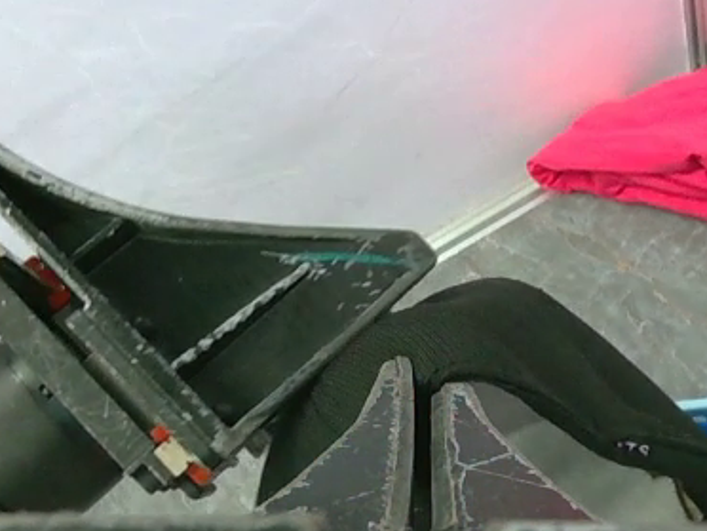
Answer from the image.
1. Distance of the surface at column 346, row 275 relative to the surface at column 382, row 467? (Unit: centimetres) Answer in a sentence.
The direct distance between the surface at column 382, row 467 and the surface at column 346, row 275 works out to 11.9 centimetres.
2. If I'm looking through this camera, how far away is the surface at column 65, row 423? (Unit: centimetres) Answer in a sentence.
From the viewpoint of this photo, the surface at column 65, row 423 is 21.6 centimetres away.
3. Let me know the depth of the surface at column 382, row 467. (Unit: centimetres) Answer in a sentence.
The surface at column 382, row 467 is at a depth of 9.1 centimetres.
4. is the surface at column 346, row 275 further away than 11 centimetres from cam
yes
